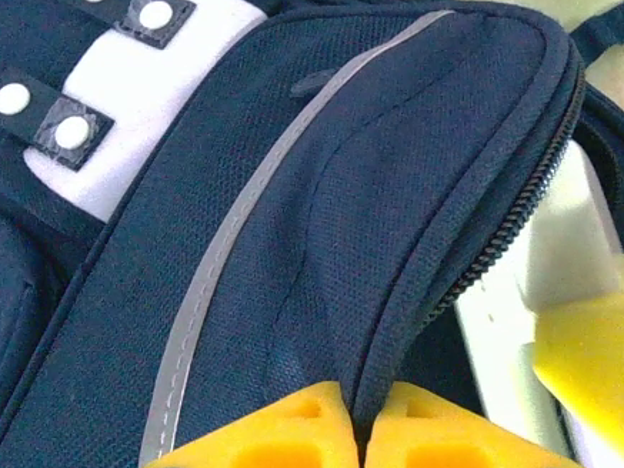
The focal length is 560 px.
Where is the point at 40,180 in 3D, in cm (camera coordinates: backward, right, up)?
(-22.6, -10.6, 2.1)

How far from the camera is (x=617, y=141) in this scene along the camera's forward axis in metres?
0.22

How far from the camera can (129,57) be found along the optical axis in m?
0.24

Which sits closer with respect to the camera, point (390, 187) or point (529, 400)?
point (390, 187)

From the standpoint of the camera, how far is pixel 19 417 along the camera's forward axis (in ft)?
0.66

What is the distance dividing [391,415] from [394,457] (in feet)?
0.04

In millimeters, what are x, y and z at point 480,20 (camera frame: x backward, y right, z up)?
(-133, 42, 53)

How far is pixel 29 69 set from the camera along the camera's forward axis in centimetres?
24.1

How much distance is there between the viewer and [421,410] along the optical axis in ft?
0.27

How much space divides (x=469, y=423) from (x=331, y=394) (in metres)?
0.02

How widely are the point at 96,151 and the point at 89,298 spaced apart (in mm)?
59

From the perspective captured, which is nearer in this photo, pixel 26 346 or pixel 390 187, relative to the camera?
pixel 390 187

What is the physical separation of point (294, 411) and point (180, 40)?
0.19 metres

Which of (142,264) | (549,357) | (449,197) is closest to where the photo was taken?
(449,197)

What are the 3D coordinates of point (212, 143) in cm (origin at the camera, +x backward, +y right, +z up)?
(-20.1, -3.5, 3.2)

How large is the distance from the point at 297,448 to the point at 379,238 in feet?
0.13

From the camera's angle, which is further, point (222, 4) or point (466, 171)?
point (222, 4)

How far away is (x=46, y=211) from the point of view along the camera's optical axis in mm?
224

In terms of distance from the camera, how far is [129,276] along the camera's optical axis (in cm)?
19.9

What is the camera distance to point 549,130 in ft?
0.33

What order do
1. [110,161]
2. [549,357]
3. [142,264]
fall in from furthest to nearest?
[110,161]
[142,264]
[549,357]

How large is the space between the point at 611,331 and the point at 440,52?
7.5 cm

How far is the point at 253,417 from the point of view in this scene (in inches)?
3.11
